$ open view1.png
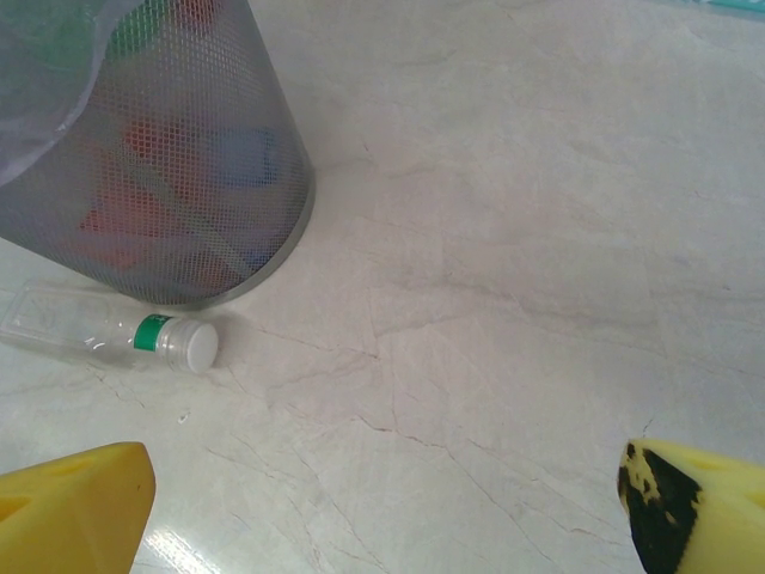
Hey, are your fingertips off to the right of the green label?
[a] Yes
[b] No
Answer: [a] Yes
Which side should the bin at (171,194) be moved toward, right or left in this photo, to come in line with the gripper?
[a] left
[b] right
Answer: [b] right
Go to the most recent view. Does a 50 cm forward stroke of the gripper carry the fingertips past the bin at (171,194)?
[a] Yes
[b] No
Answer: [a] Yes
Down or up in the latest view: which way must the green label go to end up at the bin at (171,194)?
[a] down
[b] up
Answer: [b] up
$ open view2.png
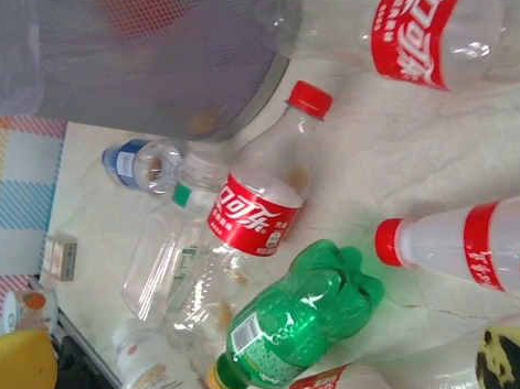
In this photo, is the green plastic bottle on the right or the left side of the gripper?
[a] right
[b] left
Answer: [a] right
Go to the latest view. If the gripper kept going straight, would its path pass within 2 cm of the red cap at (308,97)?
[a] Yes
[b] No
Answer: [b] No
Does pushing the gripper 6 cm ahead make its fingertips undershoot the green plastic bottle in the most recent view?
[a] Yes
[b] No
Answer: [a] Yes
